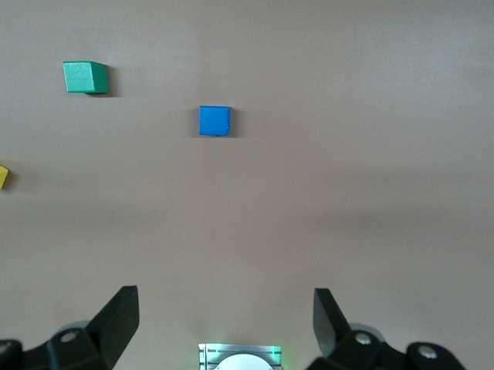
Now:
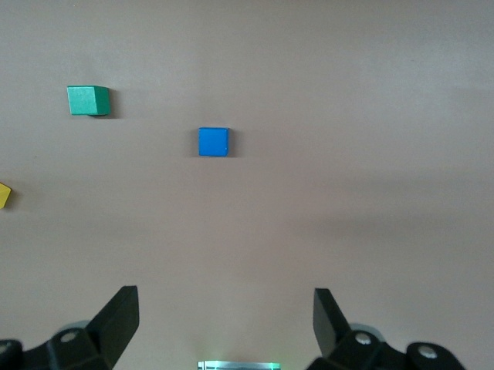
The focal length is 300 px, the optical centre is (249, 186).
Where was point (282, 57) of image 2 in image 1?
[286, 32]
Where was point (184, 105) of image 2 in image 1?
[184, 83]
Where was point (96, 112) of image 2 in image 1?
[93, 89]
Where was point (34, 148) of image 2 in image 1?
[30, 127]
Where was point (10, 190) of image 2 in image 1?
[7, 171]
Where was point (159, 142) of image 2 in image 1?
[158, 121]
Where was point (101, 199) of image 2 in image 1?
[100, 180]
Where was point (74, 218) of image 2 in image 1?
[73, 200]
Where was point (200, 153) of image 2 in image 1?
[201, 133]
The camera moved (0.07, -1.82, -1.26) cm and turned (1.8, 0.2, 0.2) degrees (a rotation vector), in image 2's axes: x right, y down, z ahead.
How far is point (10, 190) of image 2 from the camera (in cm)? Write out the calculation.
In image 1: (7, 171)
Lens distortion: small
With the camera's turn undone = (7, 171) rotated by (-1.8, -0.2, -0.2) degrees = (5, 181)
Disparity in y = 181 - 190 = -9 px, too small to triangulate
Depth: about 60.6 cm
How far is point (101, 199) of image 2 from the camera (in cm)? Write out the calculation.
In image 1: (100, 180)
Lens distortion: small
With the camera's turn undone = (100, 180) rotated by (-1.8, -0.2, -0.2) degrees = (99, 190)
Disparity in y = 190 - 199 = -9 px, too small to triangulate
Depth: about 60.9 cm
